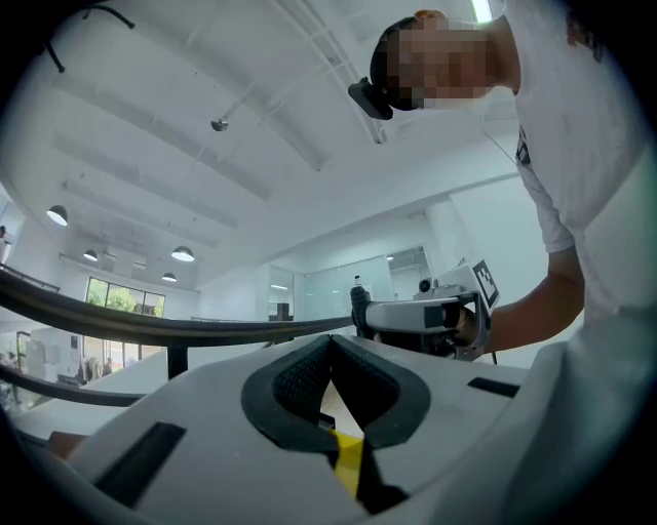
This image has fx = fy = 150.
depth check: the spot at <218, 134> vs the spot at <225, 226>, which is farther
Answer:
spot at <225, 226>
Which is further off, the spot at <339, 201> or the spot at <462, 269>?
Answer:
spot at <339, 201>
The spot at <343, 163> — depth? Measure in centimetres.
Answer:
262
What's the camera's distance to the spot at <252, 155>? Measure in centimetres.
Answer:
255
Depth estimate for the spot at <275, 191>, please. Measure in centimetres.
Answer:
353
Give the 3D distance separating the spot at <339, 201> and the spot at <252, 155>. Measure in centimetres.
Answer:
204
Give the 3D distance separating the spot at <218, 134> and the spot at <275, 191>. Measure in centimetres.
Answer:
179
